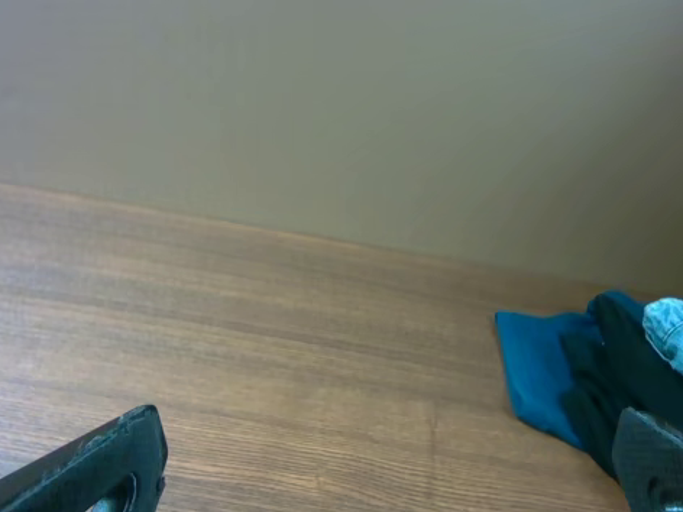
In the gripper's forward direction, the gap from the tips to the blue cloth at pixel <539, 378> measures 10.5 inches.
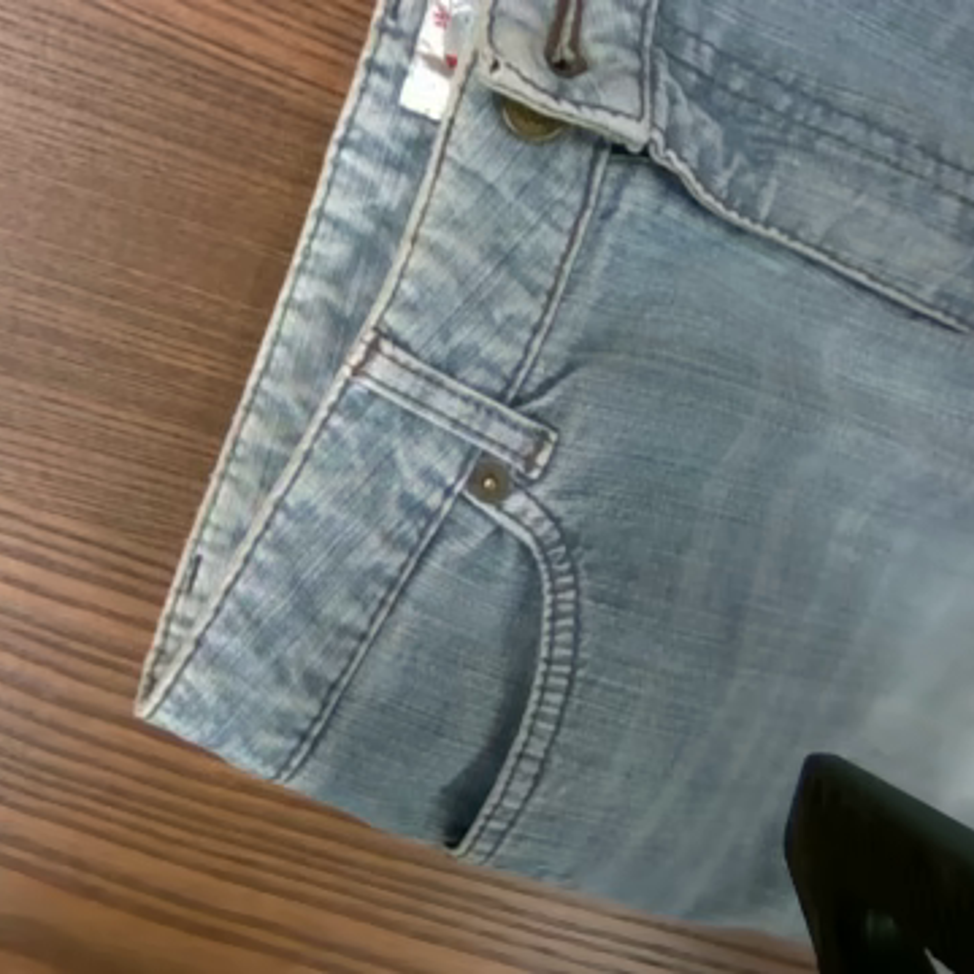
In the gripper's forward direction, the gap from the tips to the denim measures 5.7 inches.
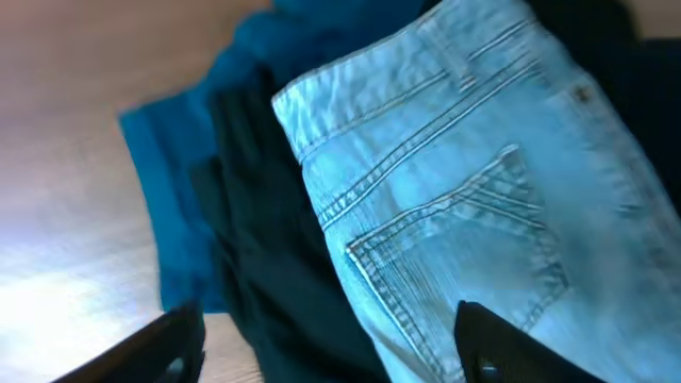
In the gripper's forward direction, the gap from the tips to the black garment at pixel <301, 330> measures 3.7 inches.
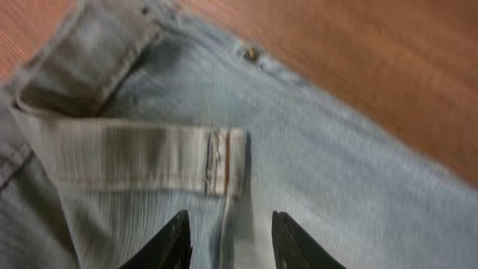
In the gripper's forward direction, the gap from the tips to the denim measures 3.1 inches.
